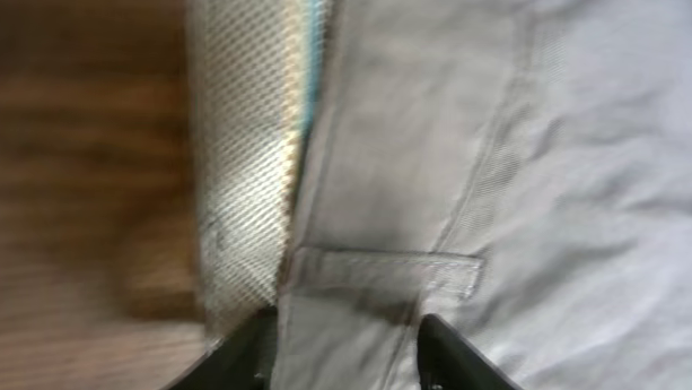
please estimate depth for point column 164, row 254
A rough figure will do.
0.09 metres
is point column 632, row 126 behind point column 107, row 153 depth-wise
Yes
Quick one: depth of point column 108, row 204? A rough figure will do.
0.08 metres
What is the direct line distance between point column 552, row 126 and point column 108, row 204? A rough figure will do.
0.11 metres
From the camera's point of view, is point column 59, row 305 more than 0.05 metres away?
Yes
How far is point column 632, row 126 to point column 164, row 254? A rough figure will do.
0.14 metres
how about point column 552, row 126, is it farther than 0.2 metres from the camera
No
